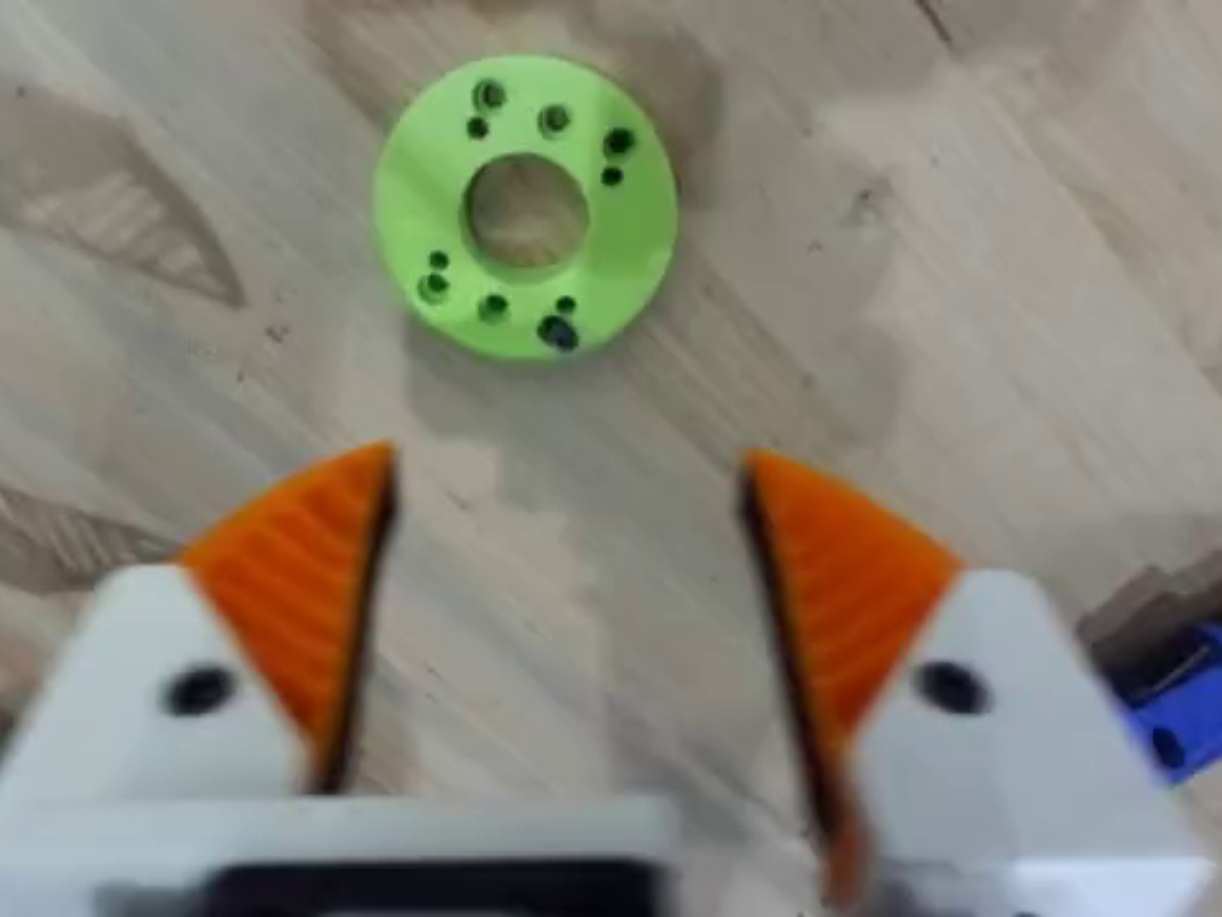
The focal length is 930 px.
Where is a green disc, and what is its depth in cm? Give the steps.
Position in the image: (518, 105)
Edges: (375, 208), (675, 208)
Apparent size = 675 - 375 = 300 px
Actual size: about 8.7 cm
Distance = focal length * actual size / apparent size = 930 * 8.7 / 300 = 27.0 cm
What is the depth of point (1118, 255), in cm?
28.7
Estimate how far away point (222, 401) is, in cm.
31.8
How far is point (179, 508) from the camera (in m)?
0.337
